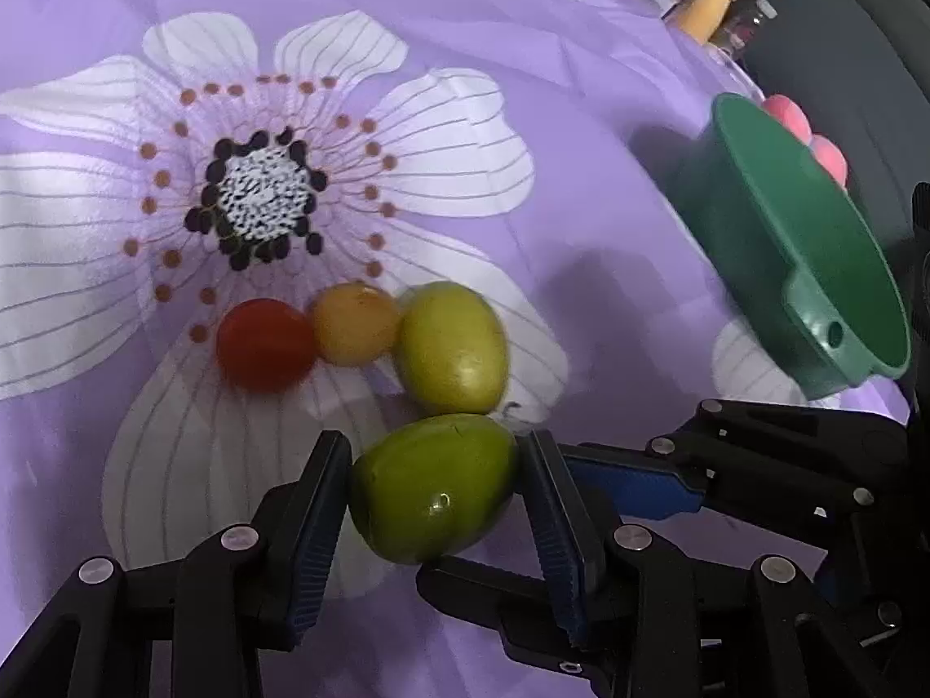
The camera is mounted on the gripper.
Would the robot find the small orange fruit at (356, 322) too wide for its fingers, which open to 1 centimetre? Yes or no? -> Yes.
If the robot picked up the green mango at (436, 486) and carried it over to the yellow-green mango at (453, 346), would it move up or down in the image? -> Up.
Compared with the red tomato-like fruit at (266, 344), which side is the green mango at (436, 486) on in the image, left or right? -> Right.
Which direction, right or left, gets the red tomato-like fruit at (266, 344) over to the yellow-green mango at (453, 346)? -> Right.
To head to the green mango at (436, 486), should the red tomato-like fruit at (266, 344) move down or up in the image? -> Down.
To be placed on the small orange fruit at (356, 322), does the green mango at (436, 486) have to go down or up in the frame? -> Up.
